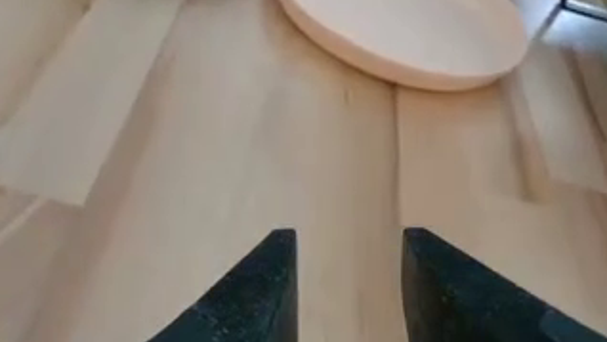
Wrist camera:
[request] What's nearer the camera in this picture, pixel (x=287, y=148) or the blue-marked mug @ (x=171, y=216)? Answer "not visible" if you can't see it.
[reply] not visible
[request] Judging by depth only, is pixel (x=586, y=31) nearer to the viewer than pixel (x=413, y=117)?
[reply] no
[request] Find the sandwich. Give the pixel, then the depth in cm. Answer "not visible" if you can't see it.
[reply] not visible
[request] Is pixel (x=233, y=42) or is pixel (x=252, y=310) the farther one from the camera?
[reply] pixel (x=233, y=42)
[request] Point to the cream plate, then give the depth in cm. Answer "not visible" if you can't see it.
[reply] (x=397, y=0), 44.8 centimetres
